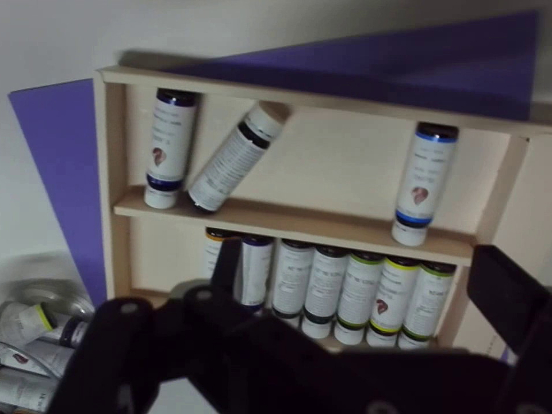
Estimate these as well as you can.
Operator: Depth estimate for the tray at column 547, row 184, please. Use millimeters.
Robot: 244 millimeters
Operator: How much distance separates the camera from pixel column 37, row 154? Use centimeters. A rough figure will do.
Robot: 30 centimeters
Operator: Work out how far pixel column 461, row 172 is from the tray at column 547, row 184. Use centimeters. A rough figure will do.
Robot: 5 centimeters
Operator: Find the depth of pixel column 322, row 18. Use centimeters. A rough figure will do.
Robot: 25 centimeters
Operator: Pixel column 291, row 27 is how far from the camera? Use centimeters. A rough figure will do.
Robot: 25 centimeters
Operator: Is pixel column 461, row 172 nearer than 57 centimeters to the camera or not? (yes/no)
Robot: Yes
